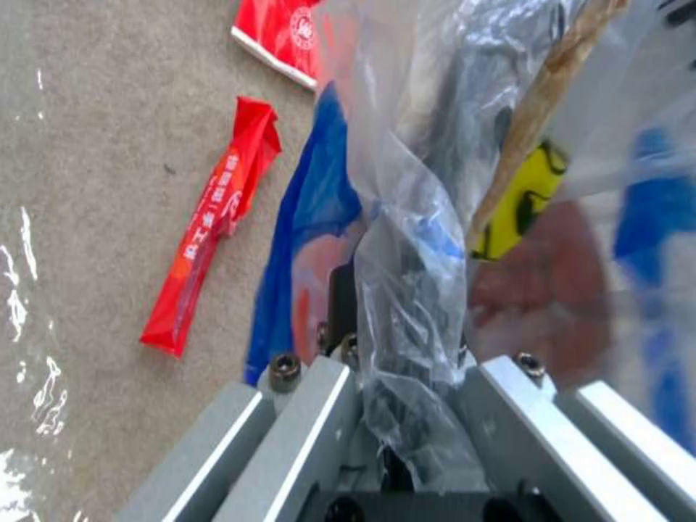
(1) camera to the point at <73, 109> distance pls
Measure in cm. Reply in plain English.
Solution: I'd estimate 34.8 centimetres.
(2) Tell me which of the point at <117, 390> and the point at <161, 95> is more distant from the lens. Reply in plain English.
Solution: The point at <161, 95>.
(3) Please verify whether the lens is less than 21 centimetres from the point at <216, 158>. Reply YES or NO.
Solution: NO
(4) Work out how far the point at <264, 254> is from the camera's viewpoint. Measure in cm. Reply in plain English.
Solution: The point at <264, 254> sits about 43.4 centimetres away.
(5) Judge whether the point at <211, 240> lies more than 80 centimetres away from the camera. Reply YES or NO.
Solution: NO
